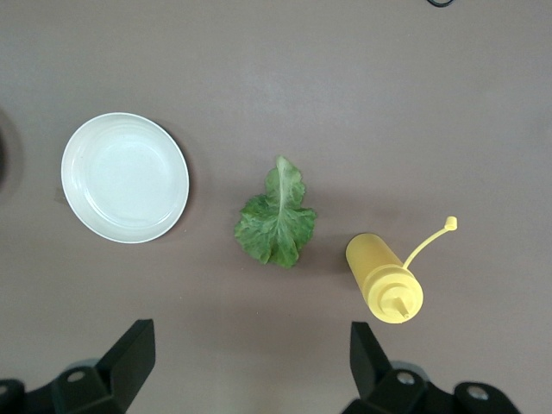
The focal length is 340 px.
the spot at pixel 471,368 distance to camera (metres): 0.563
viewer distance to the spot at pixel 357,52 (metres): 0.472
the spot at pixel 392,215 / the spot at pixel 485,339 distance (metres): 0.270
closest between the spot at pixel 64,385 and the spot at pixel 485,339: spot at pixel 64,385
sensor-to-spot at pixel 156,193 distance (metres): 0.526
